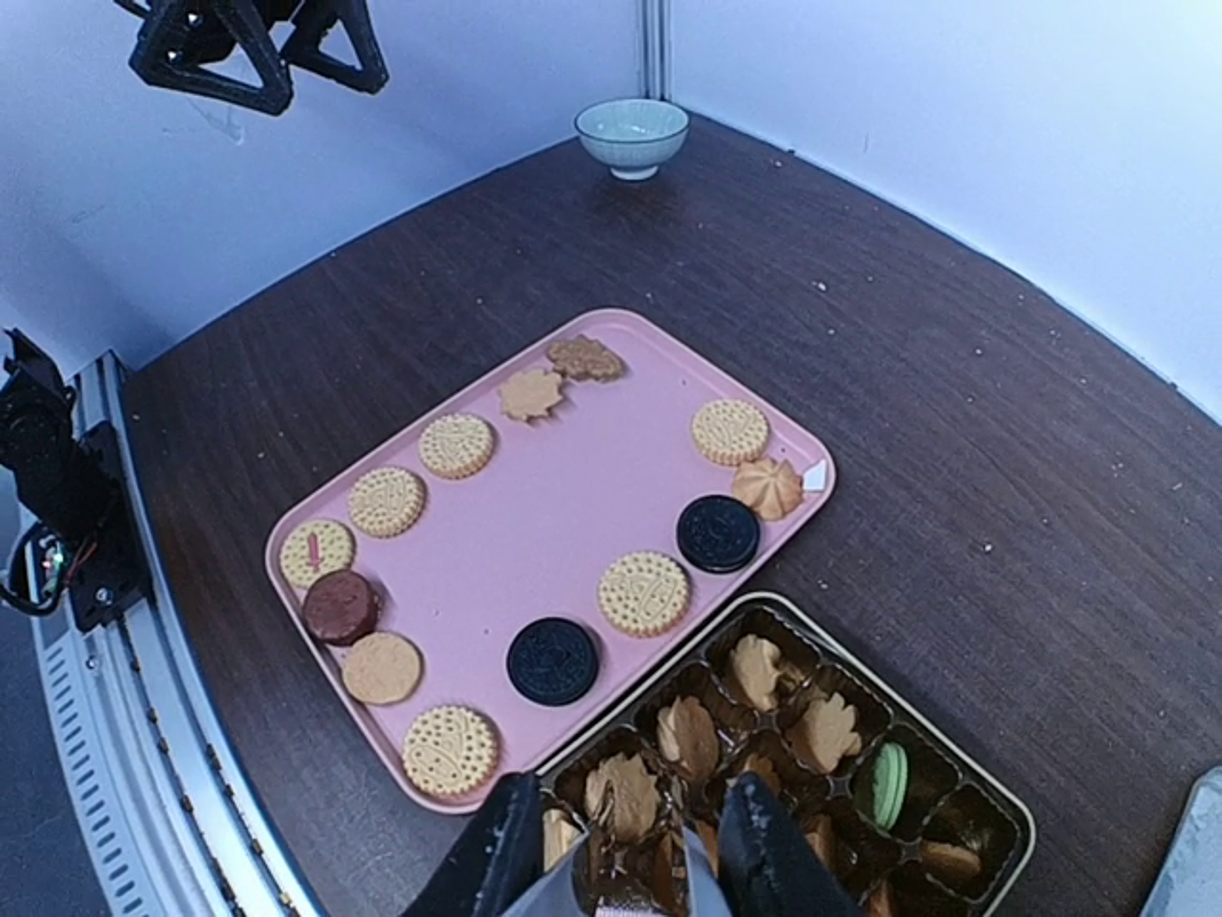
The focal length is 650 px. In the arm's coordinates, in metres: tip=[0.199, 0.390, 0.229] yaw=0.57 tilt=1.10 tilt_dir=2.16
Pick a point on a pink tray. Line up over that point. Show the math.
Pink tray: at (510, 545)
Going straight down, the gripper lands at: (648, 862)
Gap right in the image ≈ -0.076 m
Gap up in the image ≈ 0.175 m
Image right, in the arm's axes = (cos(yaw), sin(yaw)) = (cos(0.57), sin(0.57)) = (0.842, 0.540)
Image up, in the arm's axes = (-sin(yaw), cos(yaw)) = (-0.540, 0.842)
Move = gap right · image right + gap up · image up = -0.076 · (0.842, 0.540) + 0.175 · (-0.540, 0.842) = (-0.158, 0.106) m
New position = tip + move = (0.199, 0.390) + (-0.158, 0.106) = (0.041, 0.496) m
Length of the move = √((-0.158)² + 0.106²) = 0.190 m
Lined up before moving (within 0.02 m)? 0.190 ≥ 0.02, so no
